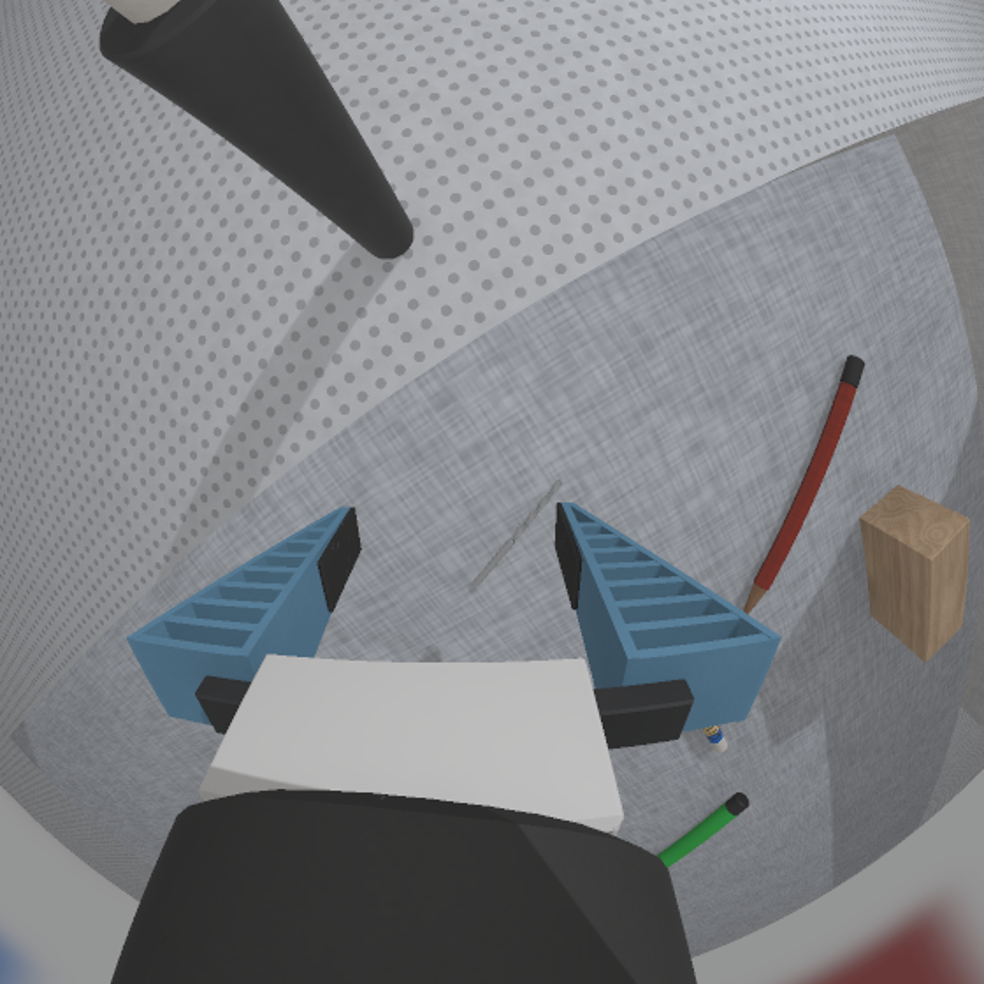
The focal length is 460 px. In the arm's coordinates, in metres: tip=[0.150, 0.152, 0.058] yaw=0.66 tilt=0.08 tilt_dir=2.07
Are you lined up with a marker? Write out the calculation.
Marker: at (705, 830)
Going straight down, the gripper lands at: (461, 481)
Gap right in the image ≈ 0.174 m
Gap up in the image ≈ -0.283 m
Image right, in the arm's axes = (cos(yaw), sin(yaw)) = (cos(0.66), sin(0.66)) = (0.790, 0.613)
Image up, in the arm's axes = (-sin(yaw), cos(yaw)) = (-0.613, 0.790)
Move = gap right · image right + gap up · image up = 0.174 · (0.790, 0.613) + (-0.283) · (-0.613, 0.790) = (0.311, -0.117) m
Target = tip + move = (0.150, 0.152) + (0.311, -0.117) = (0.461, 0.035) m
Distance to move = √(0.311² + (-0.117)²) = 0.332 m
Lined up (within 0.02 m)? 0.332 ≥ 0.02, so no
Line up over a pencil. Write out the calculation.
Pencil: at (809, 480)
Going straight down, the gripper lands at: (461, 481)
Gap right in the image ≈ 0.163 m
Gap up in the image ≈ -0.001 m
Image right, in the arm's axes = (cos(yaw), sin(yaw)) = (cos(0.66), sin(0.66)) = (0.790, 0.613)
Image up, in the arm's axes = (-sin(yaw), cos(yaw)) = (-0.613, 0.790)
Move = gap right · image right + gap up · image up = 0.163 · (0.790, 0.613) + (-0.001) · (-0.613, 0.790) = (0.129, 0.099) m
Target = tip + move = (0.150, 0.152) + (0.129, 0.099) = (0.279, 0.251) m
Distance to move = √(0.129² + 0.099²) = 0.163 m
Lined up before moving (within 0.02 m)? 0.163 ≥ 0.02, so no
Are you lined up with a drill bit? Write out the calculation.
Drill bit: at (517, 533)
Going straight down, the gripper lands at: (461, 481)
Gap right in the image ≈ 0.023 m
Gap up in the image ≈ -0.023 m
Image right, in the arm's axes = (cos(yaw), sin(yaw)) = (cos(0.66), sin(0.66)) = (0.790, 0.613)
Image up, in the arm's axes = (-sin(yaw), cos(yaw)) = (-0.613, 0.790)
Move = gap right · image right + gap up · image up = 0.023 · (0.790, 0.613) + (-0.023) · (-0.613, 0.790) = (0.032, -0.004) m
Target = tip + move = (0.150, 0.152) + (0.032, -0.004) = (0.182, 0.148) m
Distance to move = √(0.032² + (-0.004)²) = 0.032 m
Lined up (within 0.02 m)? 0.032 ≥ 0.02, so no
